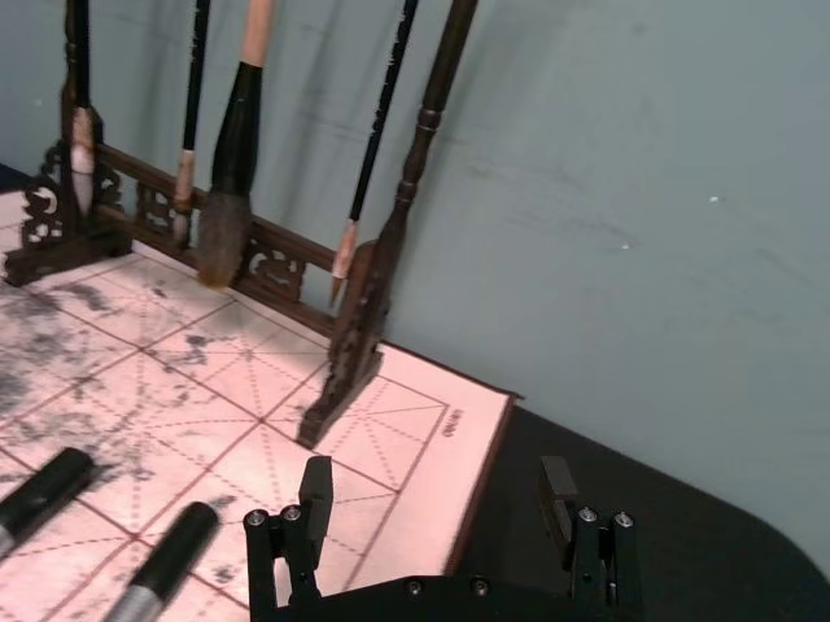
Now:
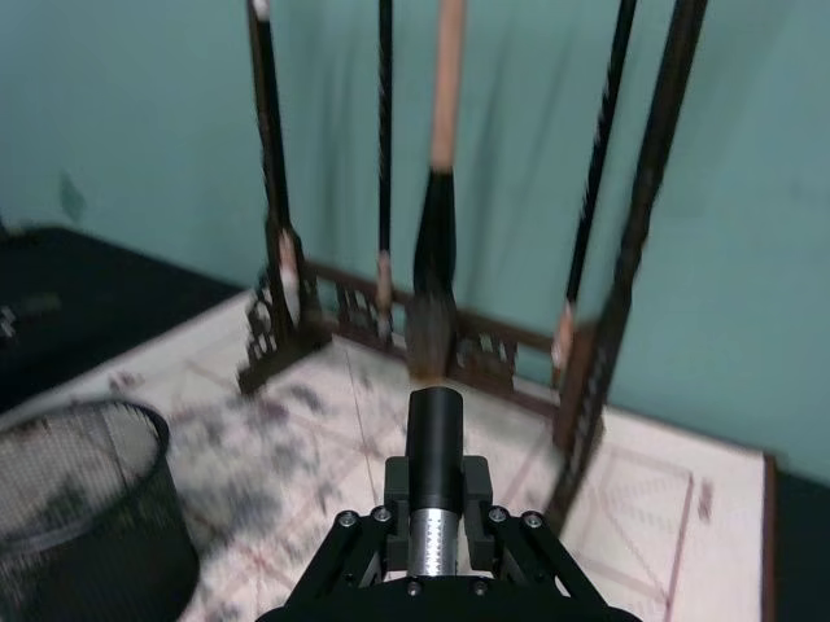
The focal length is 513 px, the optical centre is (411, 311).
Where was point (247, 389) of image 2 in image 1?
[14, 278]
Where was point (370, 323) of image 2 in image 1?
[168, 227]
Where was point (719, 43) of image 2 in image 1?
[517, 30]
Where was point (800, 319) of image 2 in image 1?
[548, 282]
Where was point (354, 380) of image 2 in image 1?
[147, 287]
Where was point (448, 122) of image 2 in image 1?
[261, 20]
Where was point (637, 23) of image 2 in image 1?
out of view
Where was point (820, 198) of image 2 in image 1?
[572, 182]
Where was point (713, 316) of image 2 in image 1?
[487, 272]
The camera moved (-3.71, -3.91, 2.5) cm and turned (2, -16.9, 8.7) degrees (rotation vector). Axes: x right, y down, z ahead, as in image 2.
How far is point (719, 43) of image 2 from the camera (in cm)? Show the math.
Match in image 1: (517, 30)
Lens distortion: small
With the camera's turn undone = (517, 30) rotated by (-2, 16.9, -8.7) degrees = (637, 1)
Parallax in x = 637 - 719 = -82 px
Pixels from centre = 637 - 411 = 226 px
Depth = (focal length × move right - pixels from centre × move ahead) / parallax = (513 × (-3.71) - 226 × 2.5) / (-82) = (-1903.23 - 565) / (-82) = -2468.23 / (-82) = 30.1 cm
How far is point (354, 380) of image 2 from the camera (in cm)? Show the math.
Match in image 1: (147, 287)
Lens distortion: small
With the camera's turn undone = (147, 287) rotated by (-2, 16.9, -8.7) degrees = (318, 332)
Parallax in y = 332 - 380 = -48 px
Pixels from centre = 332 - 311 = 21 px
Depth = (focal length × move down - pixels from centre × move ahead) / parallax = (513 × (-3.91) - 21 × 2.5) / (-48) = (-2005.83 - 52.5) / (-48) = -2058.33 / (-48) = 42.9 cm
